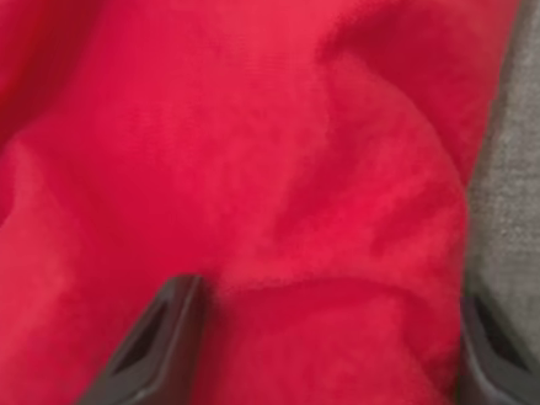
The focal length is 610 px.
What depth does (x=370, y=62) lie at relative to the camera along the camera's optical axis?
9.8cm

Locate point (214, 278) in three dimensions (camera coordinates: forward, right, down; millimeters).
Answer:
(103, -9, 13)

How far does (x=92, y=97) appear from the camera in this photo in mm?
128

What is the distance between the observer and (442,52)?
0.315ft

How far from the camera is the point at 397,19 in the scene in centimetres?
9.6

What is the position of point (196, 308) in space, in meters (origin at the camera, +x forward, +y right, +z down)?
(0.097, -0.011, 0.017)

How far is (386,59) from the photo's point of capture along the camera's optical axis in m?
0.098

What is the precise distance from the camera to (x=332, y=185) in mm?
94

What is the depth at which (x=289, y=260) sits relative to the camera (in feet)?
0.311

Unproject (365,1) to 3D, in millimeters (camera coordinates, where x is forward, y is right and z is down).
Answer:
(97, 15, -31)

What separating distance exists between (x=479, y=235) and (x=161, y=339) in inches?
1.90

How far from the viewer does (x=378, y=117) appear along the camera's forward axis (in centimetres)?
9.4

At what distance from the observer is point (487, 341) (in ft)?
0.264
